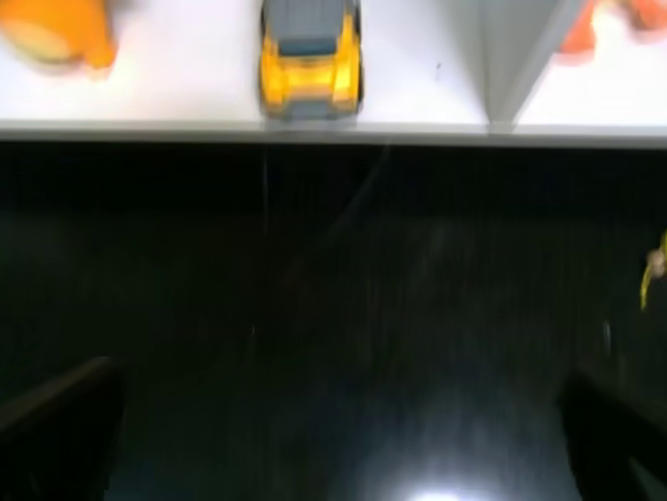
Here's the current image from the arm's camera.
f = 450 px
Question: how far away is the point at [232, 450] from the camera in this shot
Answer: 312 millimetres.

Question: From where the camera stands, is the point at [204, 152] or the point at [414, 85] closer?
Answer: The point at [414, 85].

Question: Estimate the real-world distance between the point at [555, 414] and the point at [204, 152].
Answer: 337 millimetres.

Question: 490 millimetres: is the point at [555, 414] farther than that from the camera? Write 1 for yes and 0 for no.
Answer: 0

Question: What's the camera's distance to the point at [516, 244]?
Answer: 356 millimetres.

Question: How far is the point at [142, 326] from where the picture was taken?
Answer: 339 millimetres.

Question: Estimate the camera's range to the point at [553, 237].
Answer: 357 millimetres.

